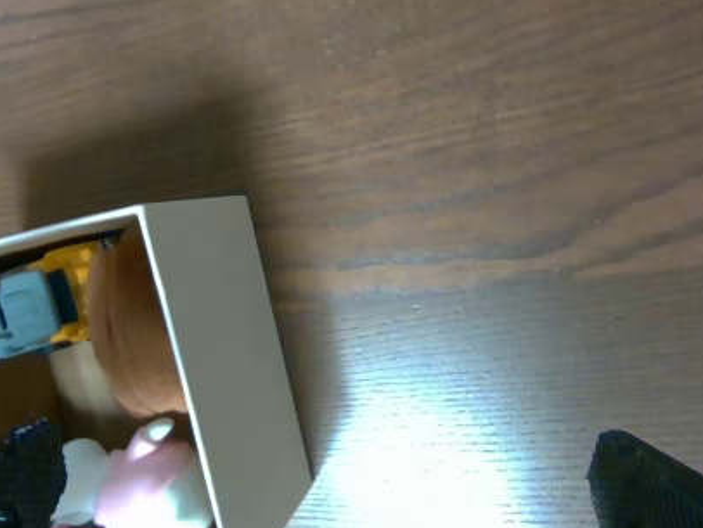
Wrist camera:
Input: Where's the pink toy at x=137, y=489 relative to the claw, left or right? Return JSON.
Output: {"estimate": "left"}
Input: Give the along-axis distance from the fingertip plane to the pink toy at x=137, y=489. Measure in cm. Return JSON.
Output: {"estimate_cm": 15.0}
